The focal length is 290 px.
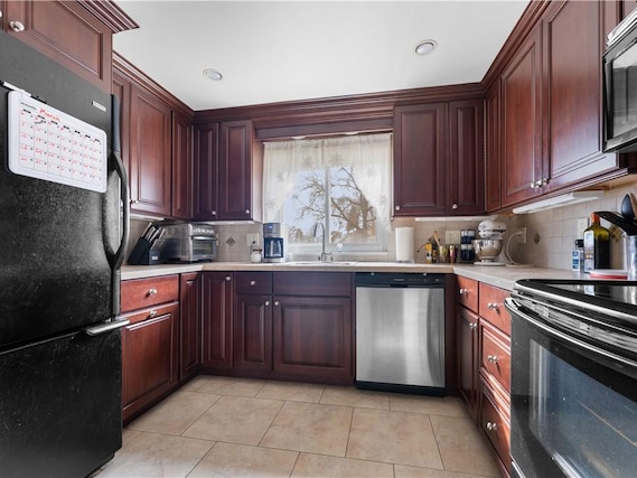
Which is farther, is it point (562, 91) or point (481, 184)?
point (481, 184)

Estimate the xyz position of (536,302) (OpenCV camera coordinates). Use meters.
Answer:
(0.59, 0.17, 0.78)

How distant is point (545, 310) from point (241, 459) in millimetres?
1488

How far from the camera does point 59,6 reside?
1334 millimetres

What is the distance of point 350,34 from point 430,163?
1.13m

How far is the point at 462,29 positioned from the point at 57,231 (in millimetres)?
2212

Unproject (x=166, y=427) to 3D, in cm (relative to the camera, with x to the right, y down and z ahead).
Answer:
(-88, 109, 173)

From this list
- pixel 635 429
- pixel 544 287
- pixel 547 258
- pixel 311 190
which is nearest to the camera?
pixel 635 429

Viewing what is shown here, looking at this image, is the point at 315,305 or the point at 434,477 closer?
the point at 434,477

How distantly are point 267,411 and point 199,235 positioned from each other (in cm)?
152

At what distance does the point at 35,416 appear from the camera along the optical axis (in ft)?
3.54

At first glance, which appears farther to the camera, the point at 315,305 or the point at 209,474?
the point at 315,305

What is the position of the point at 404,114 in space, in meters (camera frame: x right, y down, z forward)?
(0.71, -1.02, 2.39)

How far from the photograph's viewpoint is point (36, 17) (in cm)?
124

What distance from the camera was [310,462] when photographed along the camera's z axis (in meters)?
1.41

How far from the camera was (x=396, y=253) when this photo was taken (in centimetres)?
259

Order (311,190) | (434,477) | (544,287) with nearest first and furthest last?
(544,287), (434,477), (311,190)

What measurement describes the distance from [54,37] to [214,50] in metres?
0.83

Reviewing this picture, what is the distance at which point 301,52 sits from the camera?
1871 mm

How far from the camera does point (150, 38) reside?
179 centimetres

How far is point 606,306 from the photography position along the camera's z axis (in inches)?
21.5

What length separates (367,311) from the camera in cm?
210

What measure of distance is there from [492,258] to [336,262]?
1.24m
